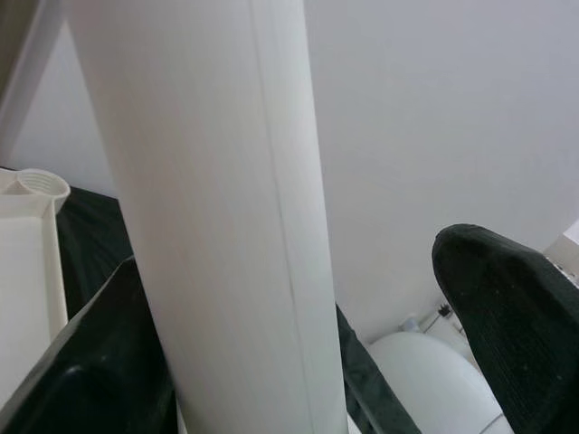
Along the camera's viewing axis, pixel (329, 390) is 6.6 cm out.
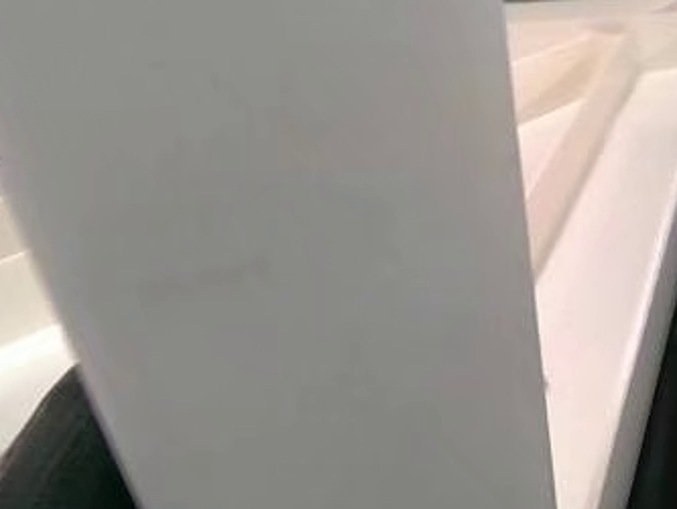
Along the camera's viewing axis, pixel (82, 471) is 6.3 cm out.
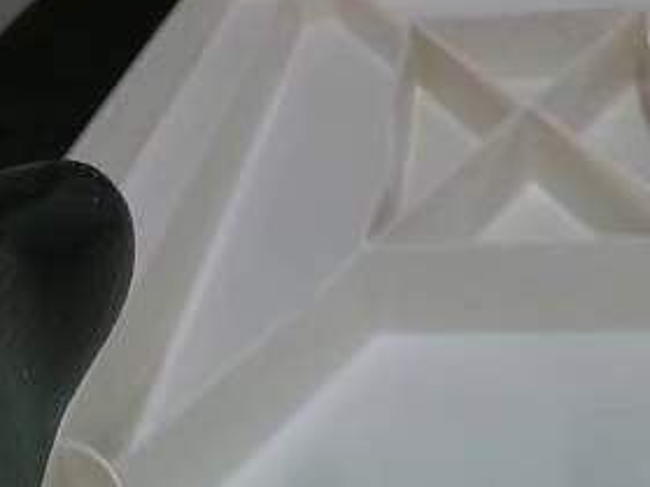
Along the camera's viewing axis, pixel (117, 436) is 23.5 cm out.
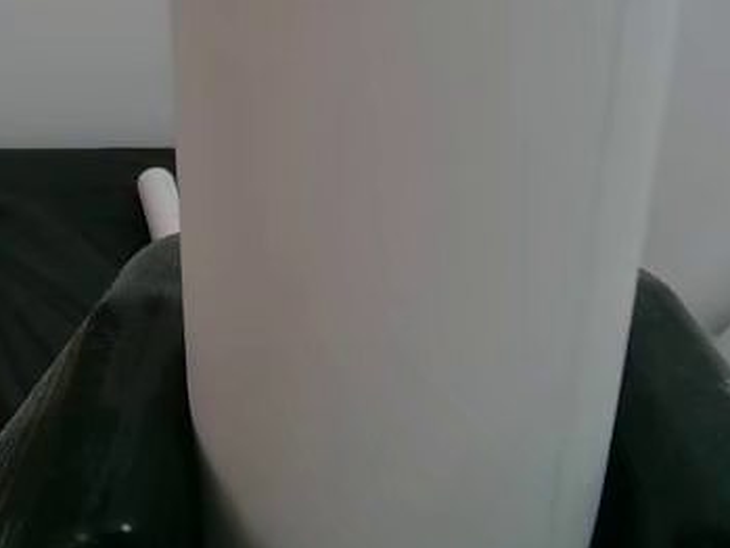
Along the camera's viewing axis, pixel (475, 137) is 5.3 cm out.
